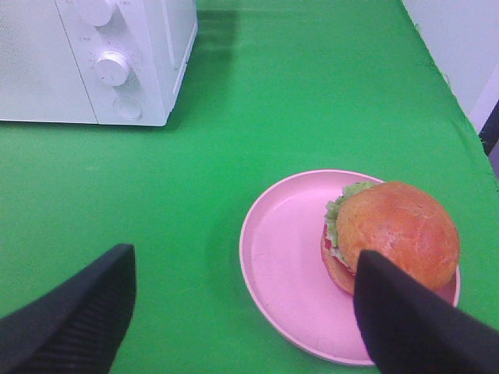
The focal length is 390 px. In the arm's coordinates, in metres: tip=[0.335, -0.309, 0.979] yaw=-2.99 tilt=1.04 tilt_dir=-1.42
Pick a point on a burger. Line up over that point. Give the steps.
Burger: at (394, 233)
Spot straight below the gripper: below the image
Error right in the image ≈ 0.119 m
Error up in the image ≈ 0.106 m
Image right, in the arm's axes = (cos(yaw), sin(yaw)) = (cos(-2.99), sin(-2.99)) = (-0.989, -0.151)
Image up, in the arm's axes = (-sin(yaw), cos(yaw)) = (0.151, -0.989)
Move = error right · image right + error up · image up = 0.119 · (-0.989, -0.151) + 0.106 · (0.151, -0.989) = (-0.102, -0.123) m
New position = tip + move = (0.335, -0.309) + (-0.102, -0.123) = (0.233, -0.432) m
Length of the move = √((-0.102)² + (-0.123)²) = 0.160 m
Lined up before moving (within 0.02 m)? 0.160 ≥ 0.02, so no
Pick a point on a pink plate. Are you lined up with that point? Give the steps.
Pink plate: at (284, 257)
Spot straight below the gripper: below the image
Error right in the image ≈ 0.043 m
Error up in the image ≈ 0.128 m
Image right, in the arm's axes = (cos(yaw), sin(yaw)) = (cos(-2.99), sin(-2.99)) = (-0.989, -0.151)
Image up, in the arm's axes = (-sin(yaw), cos(yaw)) = (0.151, -0.989)
Move = error right · image right + error up · image up = 0.043 · (-0.989, -0.151) + 0.128 · (0.151, -0.989) = (-0.023, -0.133) m
New position = tip + move = (0.335, -0.309) + (-0.023, -0.133) = (0.312, -0.442) m
Length of the move = √((-0.023)² + (-0.133)²) = 0.135 m
Lined up (within 0.02 m)? 0.135 ≥ 0.02, so no
